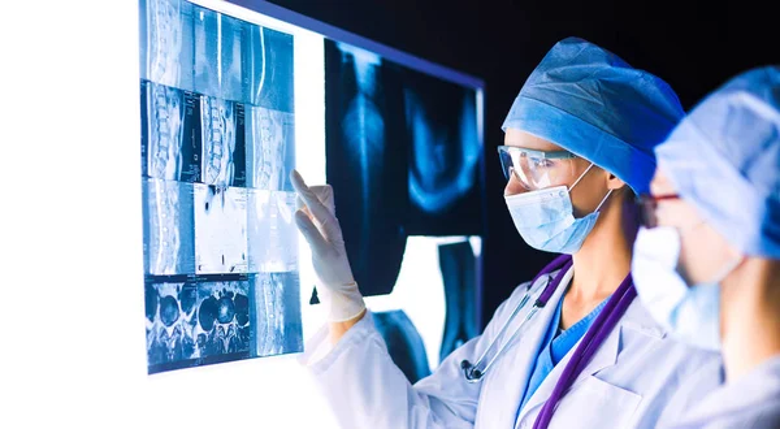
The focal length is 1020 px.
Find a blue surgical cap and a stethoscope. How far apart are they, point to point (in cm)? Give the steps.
Blue surgical cap: at (597, 109), depth ≈ 139.8 cm
Stethoscope: at (537, 306), depth ≈ 150.0 cm
Difference in the image plane ≈ 28.6 cm
Depth difference = 150.0 − 139.8 = 10.2 cm
Total distance = √(difference in the image plane² + depth difference²) = √(28.6² + 10.2²) = 30.4 cm
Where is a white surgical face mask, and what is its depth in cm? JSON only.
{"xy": [675, 290], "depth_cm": 101.9}
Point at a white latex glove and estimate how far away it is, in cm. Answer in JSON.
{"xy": [326, 250], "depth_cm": 138.2}
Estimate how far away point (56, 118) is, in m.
1.195
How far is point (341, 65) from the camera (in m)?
1.534
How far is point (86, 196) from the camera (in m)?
1.218
